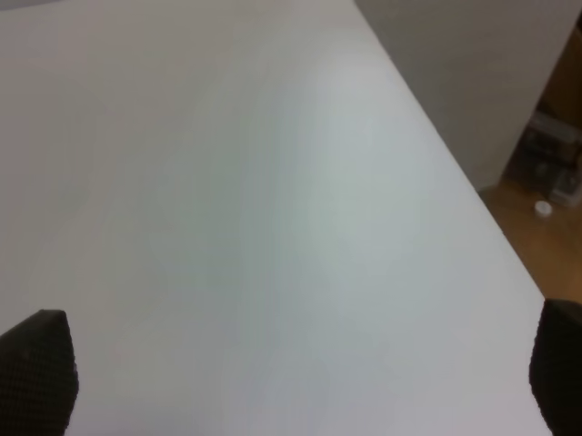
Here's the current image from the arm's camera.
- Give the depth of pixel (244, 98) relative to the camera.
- 481 millimetres
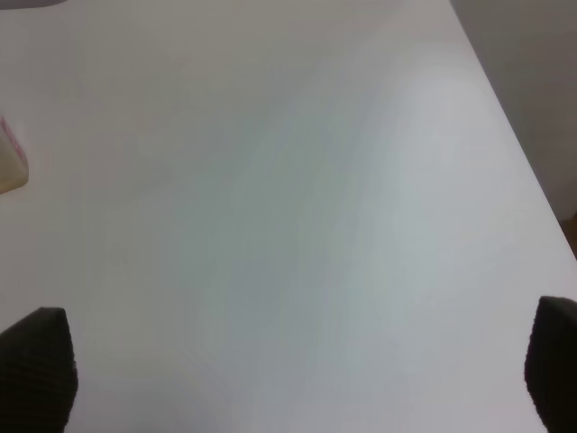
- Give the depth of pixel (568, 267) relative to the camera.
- 370 millimetres
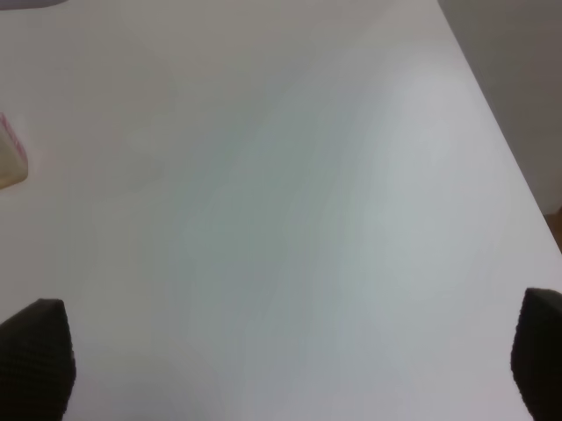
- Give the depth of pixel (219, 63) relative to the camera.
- 505 millimetres
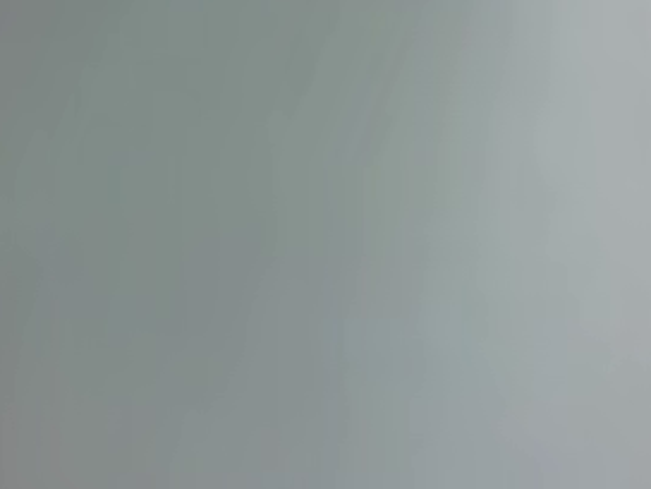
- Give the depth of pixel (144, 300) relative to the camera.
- 363 millimetres
